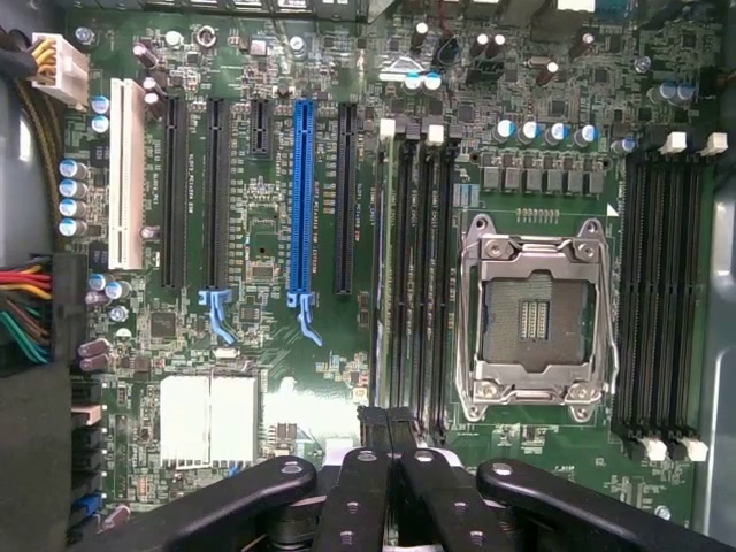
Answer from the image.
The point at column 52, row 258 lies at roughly 20 centimetres from the camera.
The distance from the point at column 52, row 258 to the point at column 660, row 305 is 29 centimetres.
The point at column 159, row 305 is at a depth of 22 centimetres.
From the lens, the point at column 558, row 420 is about 23 centimetres away.
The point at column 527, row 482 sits 10 centimetres from the camera.
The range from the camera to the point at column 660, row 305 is 23 centimetres.
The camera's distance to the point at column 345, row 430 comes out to 23 centimetres.
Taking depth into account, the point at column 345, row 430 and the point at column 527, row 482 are 14 centimetres apart.
